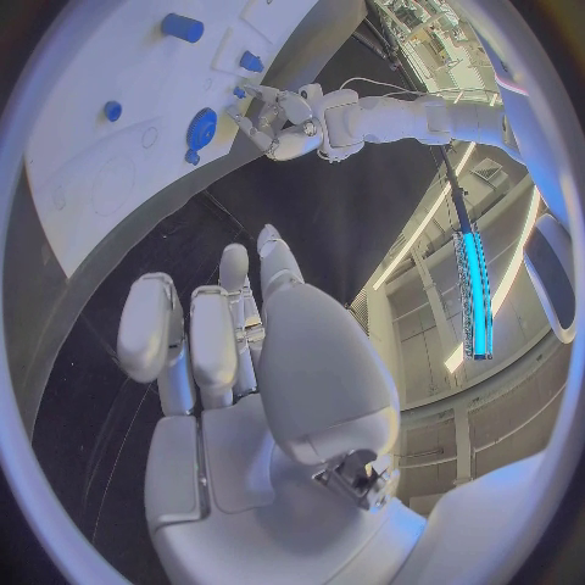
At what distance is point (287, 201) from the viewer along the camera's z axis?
3.222ft

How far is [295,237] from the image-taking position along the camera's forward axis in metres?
1.079

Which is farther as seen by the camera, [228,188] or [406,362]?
[406,362]

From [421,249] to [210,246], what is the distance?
9.577 feet

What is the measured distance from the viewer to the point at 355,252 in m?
1.138

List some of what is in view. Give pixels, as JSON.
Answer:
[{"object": "task board", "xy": [110, 160]}]

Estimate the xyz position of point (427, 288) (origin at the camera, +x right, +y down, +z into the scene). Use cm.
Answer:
(182.4, -4.2, 166.9)

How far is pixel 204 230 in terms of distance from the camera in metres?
0.911

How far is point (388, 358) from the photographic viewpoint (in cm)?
175.3

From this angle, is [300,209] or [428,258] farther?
[428,258]

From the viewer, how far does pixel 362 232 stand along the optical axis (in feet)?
3.440

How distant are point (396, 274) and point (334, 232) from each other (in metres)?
2.244

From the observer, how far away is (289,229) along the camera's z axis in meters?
1.078

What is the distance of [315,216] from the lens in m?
1.017

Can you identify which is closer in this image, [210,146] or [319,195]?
[210,146]

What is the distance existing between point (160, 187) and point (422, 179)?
1.406 metres

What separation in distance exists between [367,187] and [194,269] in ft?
3.617

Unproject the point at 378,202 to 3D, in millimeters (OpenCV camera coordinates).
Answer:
(614, -477, 936)
